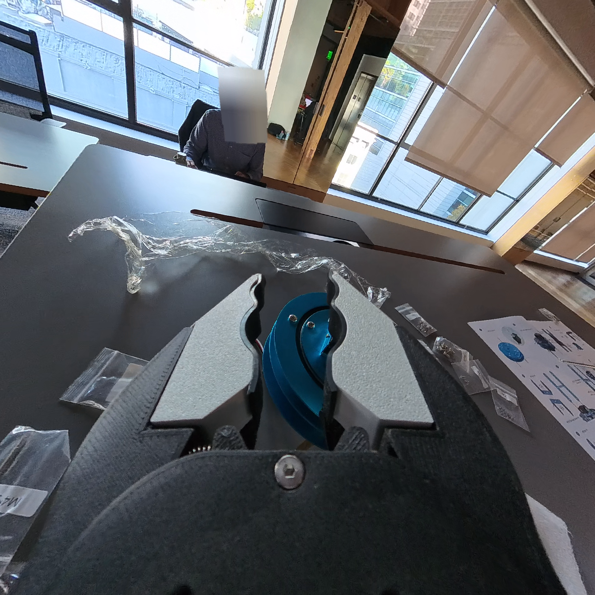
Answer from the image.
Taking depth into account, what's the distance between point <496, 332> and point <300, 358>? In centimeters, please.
46.0

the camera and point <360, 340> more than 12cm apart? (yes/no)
no

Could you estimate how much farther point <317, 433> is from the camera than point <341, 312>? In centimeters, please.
4.7

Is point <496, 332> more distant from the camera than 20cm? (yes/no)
yes

